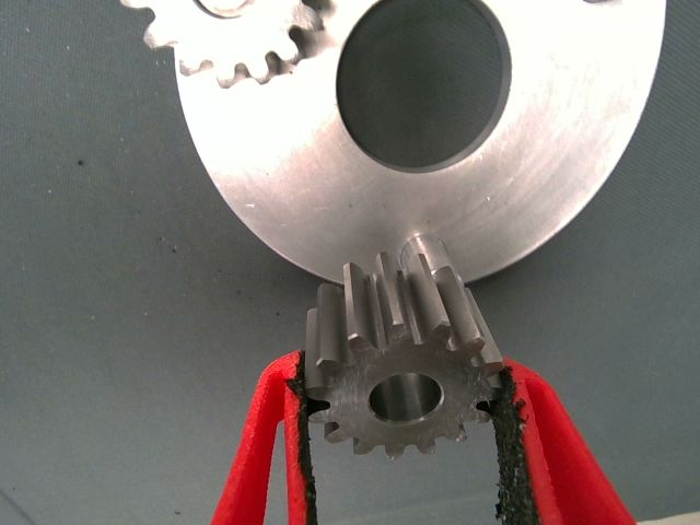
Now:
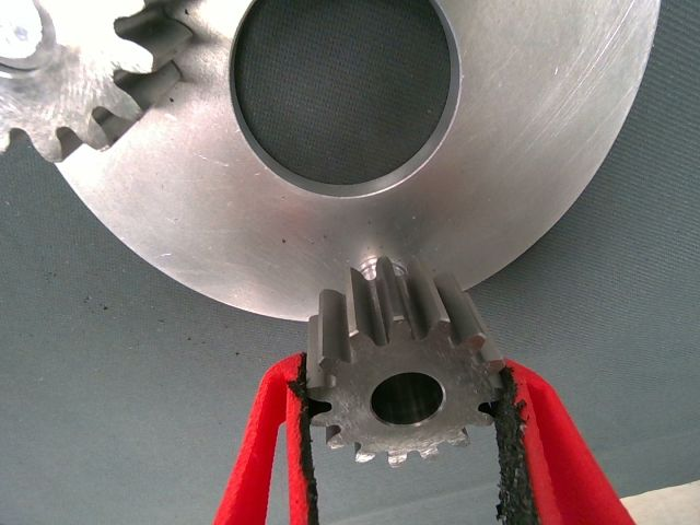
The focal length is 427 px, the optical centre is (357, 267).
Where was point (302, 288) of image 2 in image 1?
[356, 252]
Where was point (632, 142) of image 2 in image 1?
[633, 159]
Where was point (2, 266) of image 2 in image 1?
[97, 198]
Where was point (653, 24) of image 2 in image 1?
[654, 62]
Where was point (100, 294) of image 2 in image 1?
[172, 237]
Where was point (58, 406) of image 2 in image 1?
[98, 350]
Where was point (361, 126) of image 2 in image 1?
[425, 114]
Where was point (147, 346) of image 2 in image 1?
[199, 295]
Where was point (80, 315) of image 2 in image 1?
[148, 256]
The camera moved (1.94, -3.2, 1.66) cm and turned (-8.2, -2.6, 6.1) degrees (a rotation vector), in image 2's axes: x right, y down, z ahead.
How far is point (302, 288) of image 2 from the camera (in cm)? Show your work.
Same point in image 1: (356, 252)
Lens distortion: small
Corrected for the turn = (356, 252) rotated by (8.2, 2.6, -6.1) degrees = (371, 189)
Parallax in y = 189 - 288 = -99 px
Pixels from centre = 189 - 267 = -78 px
Depth = (focal length × move down - pixels from centre × move ahead) / parallax = (427 × (-3.2) - (-78) × 1.66) / (-99) = (-1366.4 - (-129.48)) / (-99) = -1236.92 / (-99) = 12.5 cm
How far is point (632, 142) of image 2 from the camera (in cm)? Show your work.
Same point in image 1: (633, 159)
Lens distortion: small
Corrected for the turn = (633, 159) rotated by (8.2, 2.6, -6.1) degrees = (660, 53)
Parallax in y = 53 - 142 = -89 px
Pixels from centre = 53 - 267 = -214 px
Depth = (focal length × move down - pixels from centre × move ahead) / parallax = (427 × (-3.2) - (-214) × 1.66) / (-89) = (-1366.4 - (-355.24)) / (-89) = -1011.16 / (-89) = 11.4 cm
